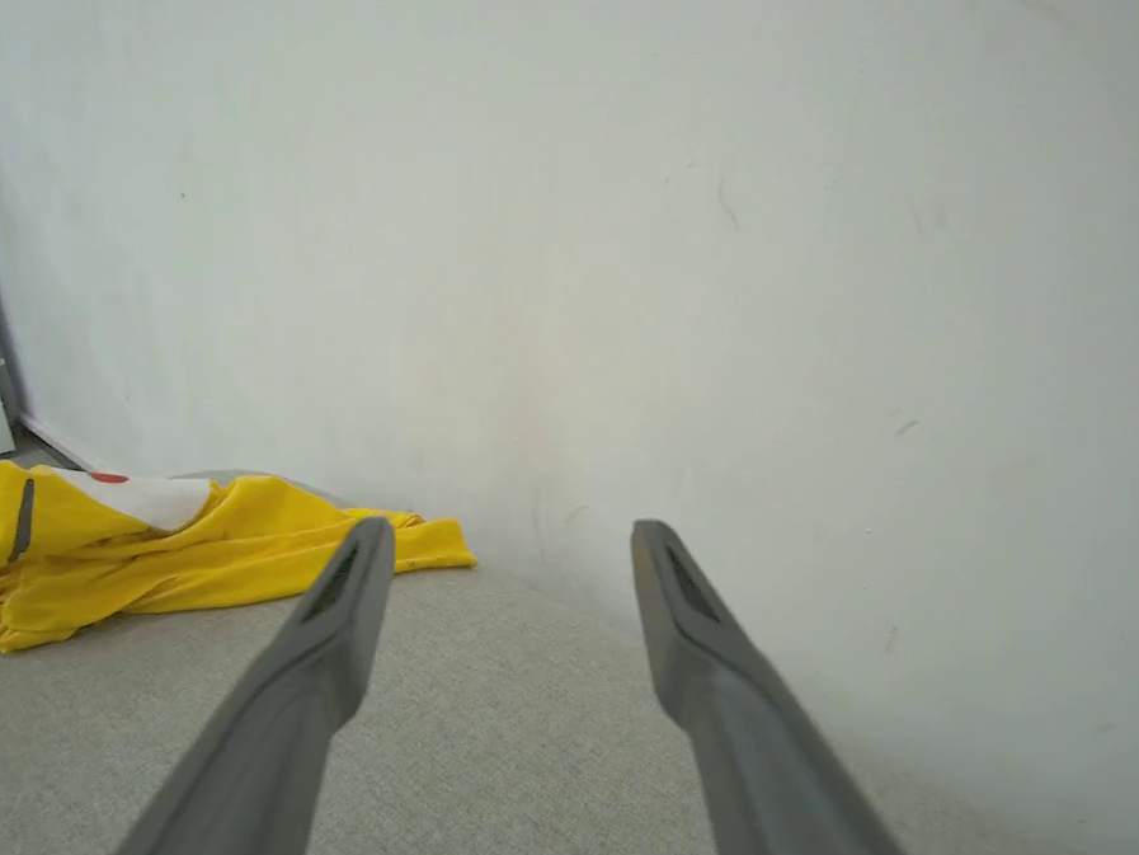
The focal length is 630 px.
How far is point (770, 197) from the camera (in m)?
0.325
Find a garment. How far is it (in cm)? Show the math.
Position in the image: (13, 554)
Opposite edges: (64, 470), (92, 623)
Size in pixels = √((92 - 64)² + (623 - 470)²) = 156 px
Real size ≈ 7.7 cm
Depth = focal length · real size / size in pixels = 630 · 7.7 / 156 = 31.1 cm
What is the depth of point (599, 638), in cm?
35.4
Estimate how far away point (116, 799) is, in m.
0.229
